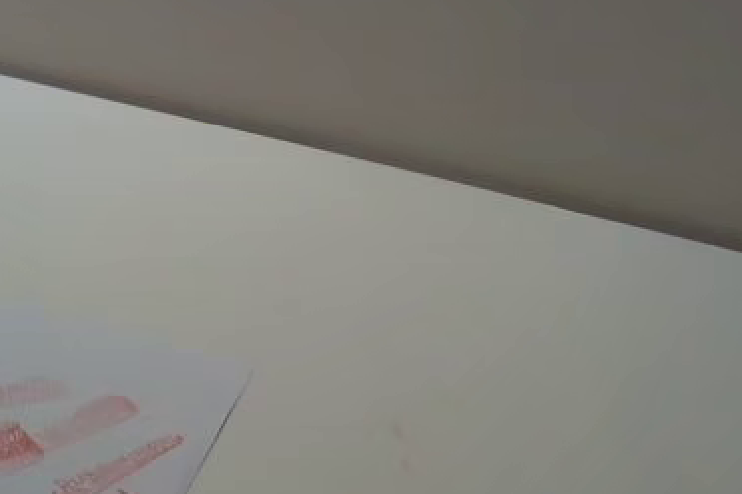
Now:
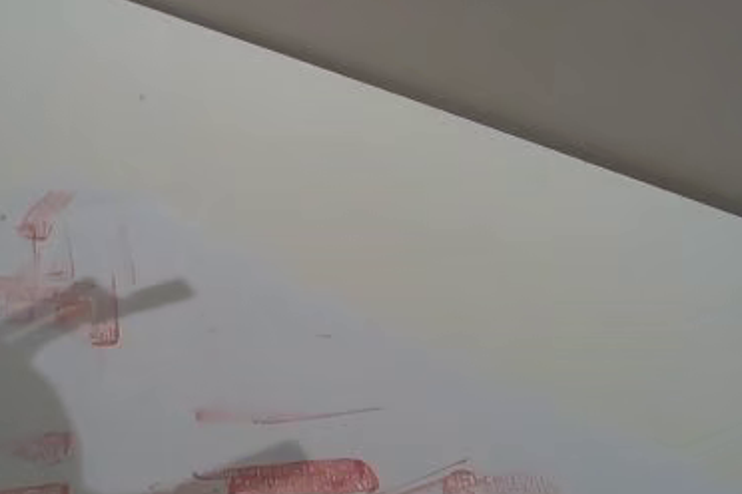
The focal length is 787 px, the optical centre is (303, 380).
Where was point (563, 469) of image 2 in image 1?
[68, 369]
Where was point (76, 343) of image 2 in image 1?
out of view
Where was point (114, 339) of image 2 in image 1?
out of view
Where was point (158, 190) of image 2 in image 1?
out of view
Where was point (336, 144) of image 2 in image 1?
out of view
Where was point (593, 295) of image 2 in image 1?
[119, 229]
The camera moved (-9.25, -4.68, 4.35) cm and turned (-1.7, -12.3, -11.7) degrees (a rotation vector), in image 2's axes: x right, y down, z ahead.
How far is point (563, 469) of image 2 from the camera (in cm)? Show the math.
Match in image 1: (68, 369)
Lens distortion: small
Corrected for the turn = (68, 369) rotated by (1.7, 12.3, 11.7) degrees = (251, 318)
Shift in x = 251 - 563 = -312 px
Pixels from centre = 251 - 303 = -52 px
Depth = (focal length * move right - pixels from centre * move ahead) / shift = (787 * (-9.25) - (-52) * 4.35) / (-312) = (-7279.75 - (-226.2)) / (-312) = -7053.55 / (-312) = 22.6 cm
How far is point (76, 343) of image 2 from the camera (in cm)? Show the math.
Match in image 1: out of view, so can't triangulate
Depth ≈ 24.5 cm
